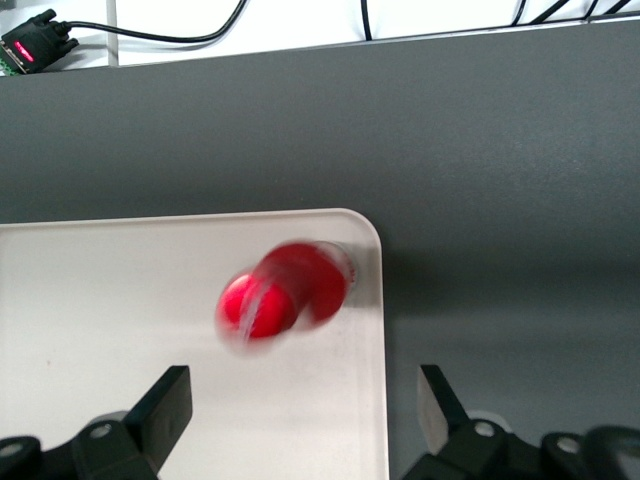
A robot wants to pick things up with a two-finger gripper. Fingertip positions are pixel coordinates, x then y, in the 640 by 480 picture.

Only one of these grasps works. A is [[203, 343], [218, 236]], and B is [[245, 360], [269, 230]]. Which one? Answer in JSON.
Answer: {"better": "B", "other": "slips"}

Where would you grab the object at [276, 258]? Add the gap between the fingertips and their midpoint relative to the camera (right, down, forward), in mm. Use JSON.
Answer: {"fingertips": [[265, 369], [304, 233]], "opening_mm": 66, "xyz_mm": [-18, 29, 179]}

